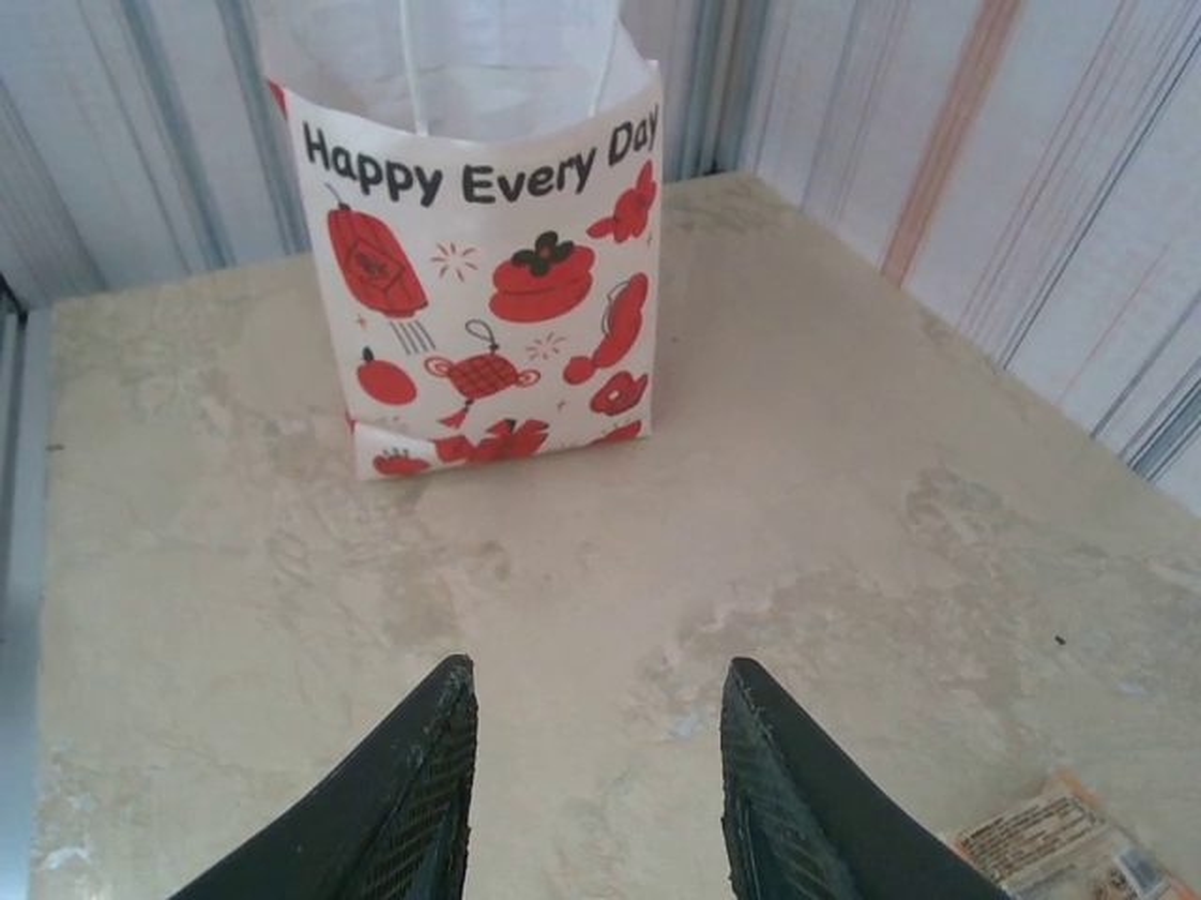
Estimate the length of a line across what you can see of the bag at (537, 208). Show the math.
Physical span ≈ 17.2 cm
Edge pixels: (312, 243), (659, 190)
Apparent span = √((659 − 312)² + (243 − 190)²) = 351 px
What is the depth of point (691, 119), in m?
0.846
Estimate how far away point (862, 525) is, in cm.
48.8
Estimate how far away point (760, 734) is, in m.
0.076
